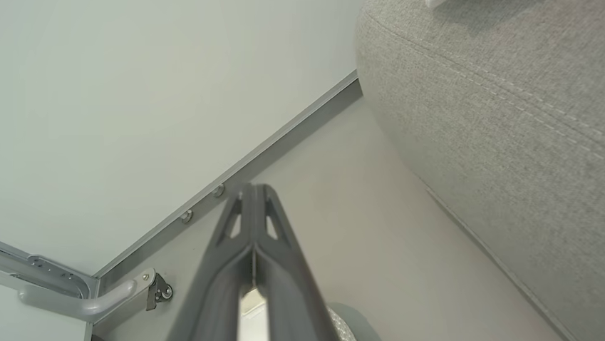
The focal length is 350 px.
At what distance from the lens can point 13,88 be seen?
501 mm

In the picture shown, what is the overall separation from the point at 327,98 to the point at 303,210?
0.760ft

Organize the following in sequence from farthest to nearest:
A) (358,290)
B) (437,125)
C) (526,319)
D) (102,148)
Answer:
(102,148), (358,290), (526,319), (437,125)

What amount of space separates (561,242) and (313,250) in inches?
17.35

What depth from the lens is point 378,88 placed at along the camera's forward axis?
34.9 cm

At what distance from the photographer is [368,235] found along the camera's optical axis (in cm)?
58.5

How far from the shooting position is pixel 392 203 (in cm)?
59.4

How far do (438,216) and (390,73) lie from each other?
0.297 meters

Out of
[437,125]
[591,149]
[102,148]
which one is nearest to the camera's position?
[591,149]

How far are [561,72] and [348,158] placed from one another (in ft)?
1.640

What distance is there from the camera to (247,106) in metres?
0.677

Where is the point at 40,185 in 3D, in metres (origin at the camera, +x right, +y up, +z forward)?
(-0.527, -0.032, 0.625)

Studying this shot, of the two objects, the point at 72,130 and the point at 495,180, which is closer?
the point at 495,180

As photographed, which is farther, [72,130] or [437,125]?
[72,130]

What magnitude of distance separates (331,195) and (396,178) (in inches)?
4.70

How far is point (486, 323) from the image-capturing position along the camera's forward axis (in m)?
0.446

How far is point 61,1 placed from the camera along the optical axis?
0.457 metres

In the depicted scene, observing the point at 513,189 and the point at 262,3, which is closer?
the point at 513,189

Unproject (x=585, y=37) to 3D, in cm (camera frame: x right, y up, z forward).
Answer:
(13.9, 6.6, 19.1)

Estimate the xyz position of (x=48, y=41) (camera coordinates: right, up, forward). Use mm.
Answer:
(-394, 204, 481)

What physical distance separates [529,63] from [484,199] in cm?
9.7

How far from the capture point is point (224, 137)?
27.66 inches

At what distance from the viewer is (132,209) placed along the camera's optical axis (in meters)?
0.739
